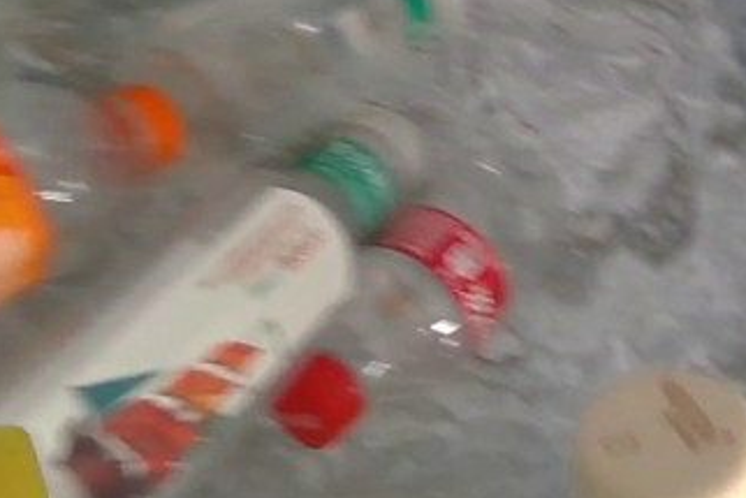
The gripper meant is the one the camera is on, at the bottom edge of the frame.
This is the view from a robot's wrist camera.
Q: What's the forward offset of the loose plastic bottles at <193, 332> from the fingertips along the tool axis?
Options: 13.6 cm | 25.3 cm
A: 13.6 cm
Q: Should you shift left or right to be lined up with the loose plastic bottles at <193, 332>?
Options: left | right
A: left
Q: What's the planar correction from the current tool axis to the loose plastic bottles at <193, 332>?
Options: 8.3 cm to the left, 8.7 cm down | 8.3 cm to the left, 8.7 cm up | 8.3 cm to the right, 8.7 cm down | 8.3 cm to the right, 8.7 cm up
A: 8.3 cm to the left, 8.7 cm down
